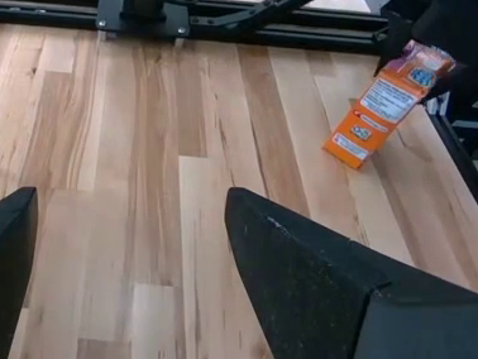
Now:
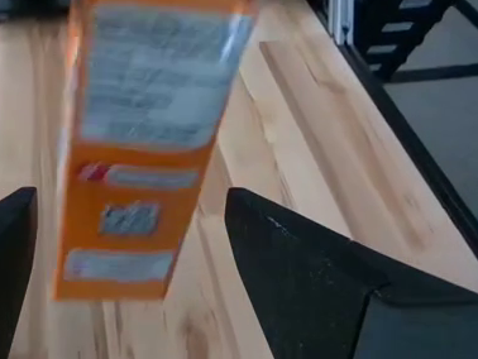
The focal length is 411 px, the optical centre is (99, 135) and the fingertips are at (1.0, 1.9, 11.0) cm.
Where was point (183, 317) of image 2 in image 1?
[258, 340]
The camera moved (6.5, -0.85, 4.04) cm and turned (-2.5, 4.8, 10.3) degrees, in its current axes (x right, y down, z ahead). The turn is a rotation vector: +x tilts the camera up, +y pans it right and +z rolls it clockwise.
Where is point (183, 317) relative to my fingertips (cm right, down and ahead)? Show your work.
In image 1: (258, 340)
Lens distortion: small
With the camera's turn undone = (258, 340) rotated by (2.5, -4.8, -10.3) degrees = (248, 285)
Shift in x = 248 - 183 = 65 px
Pixels from centre = 248 - 99 = 149 px
Depth = (focal length * move right - pixels from centre * move ahead) / shift = (411 * 6.5 - 149 * 4.04) / 65 = (2671.5 - 601.96) / 65 = 2069.54 / 65 = 31.8 cm
Right of the camera = (x - centre x) * depth / focal length = (183 - 99) * 31.8 / 411 = 6.5 cm
Down from the camera = (y - centre y) * depth / focal length = (317 - 135) * 31.8 / 411 = 14.1 cm
From the fingertips = (right, down, depth) - fingertips = (6.5, 14.1, 31.8) - (1.0, 1.9, 11.0) = (5.5, 12.2, 20.8) cm
Between the fingers? no
